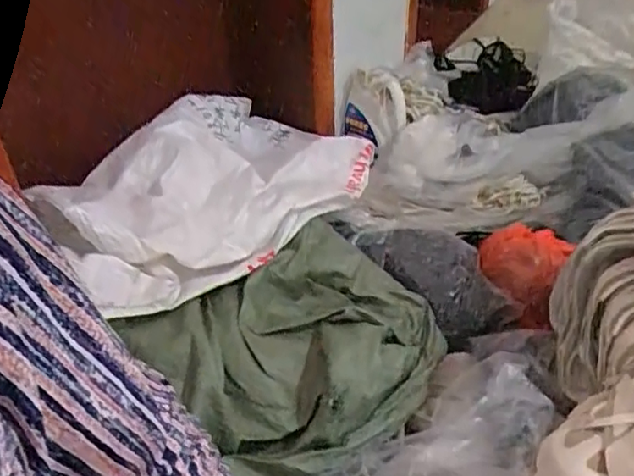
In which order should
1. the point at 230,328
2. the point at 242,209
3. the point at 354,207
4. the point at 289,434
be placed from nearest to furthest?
the point at 289,434 → the point at 230,328 → the point at 242,209 → the point at 354,207

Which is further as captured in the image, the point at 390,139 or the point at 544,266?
the point at 390,139

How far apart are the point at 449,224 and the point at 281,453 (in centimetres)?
79.8

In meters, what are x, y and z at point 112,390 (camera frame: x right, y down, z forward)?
(-0.100, 0.074, 0.289)

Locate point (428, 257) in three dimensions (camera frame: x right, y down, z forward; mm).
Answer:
(215, 37, 1140)

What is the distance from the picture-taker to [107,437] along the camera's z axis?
0.963 feet

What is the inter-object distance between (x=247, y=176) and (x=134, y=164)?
7.96 inches

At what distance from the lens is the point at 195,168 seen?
105.3 centimetres

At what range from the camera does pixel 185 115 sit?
1.062 meters

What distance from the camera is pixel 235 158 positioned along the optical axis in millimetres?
1119

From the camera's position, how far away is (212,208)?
1.026 meters

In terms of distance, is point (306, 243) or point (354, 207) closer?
point (306, 243)

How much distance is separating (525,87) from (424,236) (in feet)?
2.867

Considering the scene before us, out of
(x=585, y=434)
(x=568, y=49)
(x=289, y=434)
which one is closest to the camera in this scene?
(x=585, y=434)

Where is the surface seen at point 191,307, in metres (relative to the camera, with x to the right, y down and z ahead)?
(-0.192, 0.107, 0.910)

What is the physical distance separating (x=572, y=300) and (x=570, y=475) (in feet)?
1.221

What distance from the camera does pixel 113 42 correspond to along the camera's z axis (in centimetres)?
59.8

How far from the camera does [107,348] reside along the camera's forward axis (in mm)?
283

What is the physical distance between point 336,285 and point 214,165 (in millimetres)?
311

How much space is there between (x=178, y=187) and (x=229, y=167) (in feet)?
0.372

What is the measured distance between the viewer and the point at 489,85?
1.840 meters

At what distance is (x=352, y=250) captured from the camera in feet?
3.618

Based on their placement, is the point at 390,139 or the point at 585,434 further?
the point at 390,139
